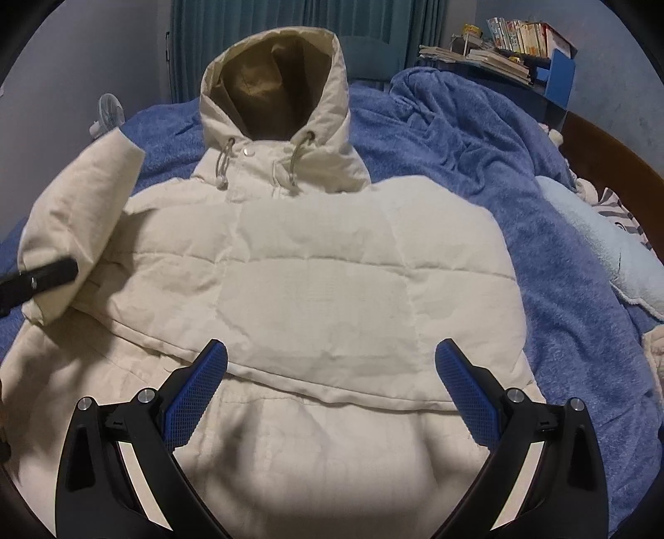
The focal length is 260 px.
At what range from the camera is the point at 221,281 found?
0.186 meters

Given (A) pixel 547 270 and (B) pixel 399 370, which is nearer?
(B) pixel 399 370

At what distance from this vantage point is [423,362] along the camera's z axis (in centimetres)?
15.8

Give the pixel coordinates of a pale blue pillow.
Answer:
[601,257]

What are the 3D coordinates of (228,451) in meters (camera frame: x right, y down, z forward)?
(-0.059, 0.099, 0.108)

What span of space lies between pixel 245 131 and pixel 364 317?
1.098 feet

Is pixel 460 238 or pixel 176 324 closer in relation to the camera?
pixel 176 324

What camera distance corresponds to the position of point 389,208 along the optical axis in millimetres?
234

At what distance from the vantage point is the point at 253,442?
4.53 inches

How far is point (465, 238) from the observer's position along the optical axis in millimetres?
222

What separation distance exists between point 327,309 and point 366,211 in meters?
0.101

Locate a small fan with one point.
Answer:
(110, 114)

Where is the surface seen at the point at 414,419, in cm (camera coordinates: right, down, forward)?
(5.0, 9.0, 13.3)

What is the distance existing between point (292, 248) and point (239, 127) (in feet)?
0.875

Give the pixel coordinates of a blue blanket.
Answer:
(477, 166)

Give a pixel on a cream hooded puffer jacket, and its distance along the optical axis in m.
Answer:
(315, 265), 0.182 m

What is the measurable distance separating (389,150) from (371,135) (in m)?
0.140

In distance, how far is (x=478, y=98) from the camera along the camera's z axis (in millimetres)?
474

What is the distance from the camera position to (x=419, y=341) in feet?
0.541

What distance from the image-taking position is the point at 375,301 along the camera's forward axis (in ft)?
0.583

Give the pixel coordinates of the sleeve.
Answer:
[79,215]

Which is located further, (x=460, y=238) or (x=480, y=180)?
(x=480, y=180)
